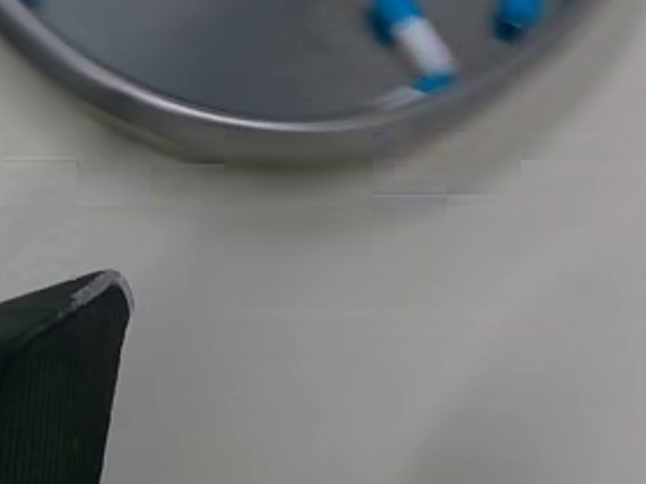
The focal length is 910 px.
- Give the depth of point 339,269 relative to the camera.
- 17.6 cm.
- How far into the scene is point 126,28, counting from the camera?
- 18.5 cm.
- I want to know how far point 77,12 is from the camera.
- 18.1 cm.
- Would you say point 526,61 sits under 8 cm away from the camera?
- No.
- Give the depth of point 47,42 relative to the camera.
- 16.2 cm.
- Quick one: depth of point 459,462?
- 16.6 cm.
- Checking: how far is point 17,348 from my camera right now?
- 7.3 cm.
